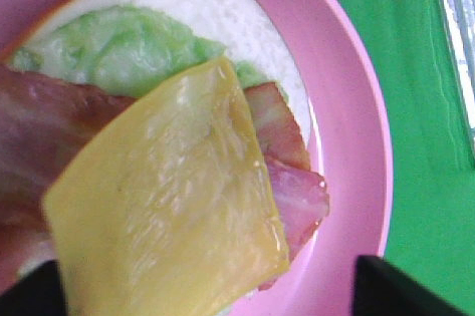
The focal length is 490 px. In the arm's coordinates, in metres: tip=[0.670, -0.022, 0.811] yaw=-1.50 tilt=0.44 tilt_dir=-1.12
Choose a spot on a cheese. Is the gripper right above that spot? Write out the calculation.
Cheese: at (169, 235)
Going straight down, the gripper lands at: (171, 252)
Offset right in the image ≈ -0.001 m
Offset up in the image ≈ 0.006 m
Image right, in the arm's axes = (cos(yaw), sin(yaw)) = (cos(-1.50), sin(-1.50)) = (0.071, -0.997)
Image up, in the arm's axes = (-sin(yaw), cos(yaw)) = (0.997, 0.071)
Move = offset right * image right + offset up * image up = -0.001 * (0.071, -0.997) + 0.006 * (0.997, 0.071) = (0.006, 0.001) m
Target = tip + move = (0.670, -0.022) + (0.006, 0.001) = (0.676, -0.021) m
Distance to move = sqrt(0.006^2 + 0.001^2) = 0.006 m
Lined up (within 0.02 m)? 0.006 < 0.02, so yes
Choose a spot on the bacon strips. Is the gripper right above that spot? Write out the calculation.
Bacon strips: at (2, 139)
Going straight down, the gripper lands at: (171, 252)
Offset right in the image ≈ -0.043 m
Offset up in the image ≈ 0.033 m
Image right, in the arm's axes = (cos(yaw), sin(yaw)) = (cos(-1.50), sin(-1.50)) = (0.071, -0.997)
Image up, in the arm's axes = (-sin(yaw), cos(yaw)) = (0.997, 0.071)
Move = offset right * image right + offset up * image up = -0.043 * (0.071, -0.997) + 0.033 * (0.997, 0.071) = (0.030, 0.045) m
Target = tip + move = (0.670, -0.022) + (0.030, 0.045) = (0.700, 0.023) m
Distance to move = sqrt(0.030^2 + 0.045^2) = 0.054 m
Lined up (within 0.02 m)? 0.054 >= 0.02, so no
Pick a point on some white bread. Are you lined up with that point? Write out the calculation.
White bread: at (208, 5)
Going straight down, the gripper lands at: (171, 252)
Offset right in the image ≈ 0.021 m
Offset up in the image ≈ 0.074 m
Image right, in the arm's axes = (cos(yaw), sin(yaw)) = (cos(-1.50), sin(-1.50)) = (0.071, -0.997)
Image up, in the arm's axes = (-sin(yaw), cos(yaw)) = (0.997, 0.071)
Move = offset right * image right + offset up * image up = 0.021 * (0.071, -0.997) + 0.074 * (0.997, 0.071) = (0.075, -0.016) m
Target = tip + move = (0.670, -0.022) + (0.075, -0.016) = (0.745, -0.038) m
Distance to move = sqrt(0.075^2 + (-0.016)^2) = 0.077 m
Lined up (within 0.02 m)? 0.077 >= 0.02, so no
